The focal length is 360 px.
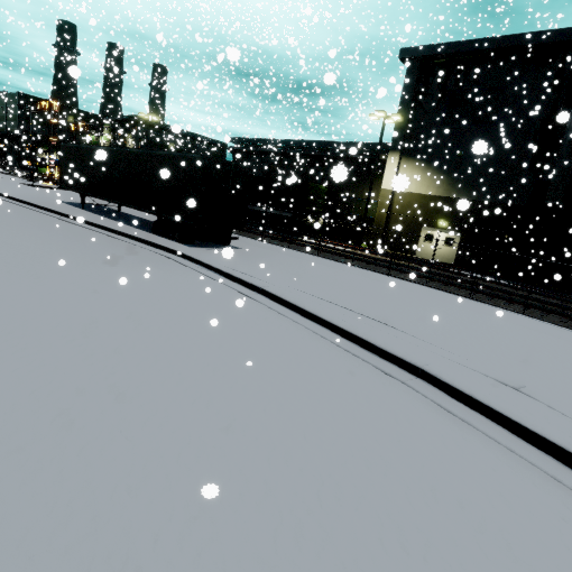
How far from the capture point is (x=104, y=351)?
18.0 ft

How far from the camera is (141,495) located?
3.13 metres

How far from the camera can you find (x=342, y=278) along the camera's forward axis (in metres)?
13.3

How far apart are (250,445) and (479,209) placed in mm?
27451

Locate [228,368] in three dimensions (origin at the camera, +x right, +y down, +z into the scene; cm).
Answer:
(-89, 127, 560)

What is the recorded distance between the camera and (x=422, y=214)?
28.6 meters

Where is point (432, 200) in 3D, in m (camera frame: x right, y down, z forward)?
(11.59, -6.78, 27.98)

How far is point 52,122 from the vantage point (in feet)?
127

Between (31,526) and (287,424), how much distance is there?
2.54 metres

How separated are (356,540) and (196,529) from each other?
1304 mm

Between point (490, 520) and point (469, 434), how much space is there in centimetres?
151

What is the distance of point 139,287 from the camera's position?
9.01 m

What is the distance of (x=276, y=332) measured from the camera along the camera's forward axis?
24.5 feet

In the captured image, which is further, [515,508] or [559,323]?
[559,323]

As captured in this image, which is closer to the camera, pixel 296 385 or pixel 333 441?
pixel 333 441

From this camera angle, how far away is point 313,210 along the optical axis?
27015 mm

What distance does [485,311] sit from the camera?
12.7 metres

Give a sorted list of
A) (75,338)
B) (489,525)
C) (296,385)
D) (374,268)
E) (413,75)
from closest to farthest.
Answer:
(489,525)
(296,385)
(75,338)
(374,268)
(413,75)

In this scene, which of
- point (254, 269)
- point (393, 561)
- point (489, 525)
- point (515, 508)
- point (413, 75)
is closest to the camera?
point (393, 561)

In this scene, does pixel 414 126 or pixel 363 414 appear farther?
pixel 414 126

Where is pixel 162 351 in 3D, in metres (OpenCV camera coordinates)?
(-1.97, 1.05, 5.80)

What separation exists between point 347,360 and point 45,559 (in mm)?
4997

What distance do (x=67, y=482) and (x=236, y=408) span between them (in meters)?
1.90
